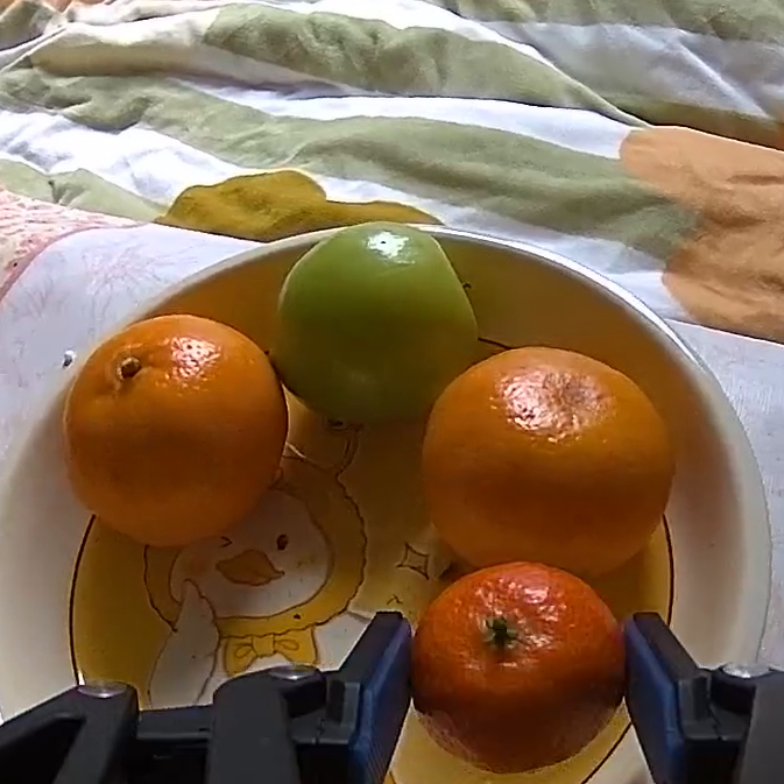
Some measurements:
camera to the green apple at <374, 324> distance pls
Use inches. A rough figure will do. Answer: 8 inches.
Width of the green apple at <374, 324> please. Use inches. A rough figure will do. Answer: 2 inches.
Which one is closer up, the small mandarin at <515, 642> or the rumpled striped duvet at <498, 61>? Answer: The small mandarin.
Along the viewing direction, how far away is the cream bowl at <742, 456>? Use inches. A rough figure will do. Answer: 8 inches.
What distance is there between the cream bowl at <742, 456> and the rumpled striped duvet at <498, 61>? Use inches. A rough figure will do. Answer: 22 inches.
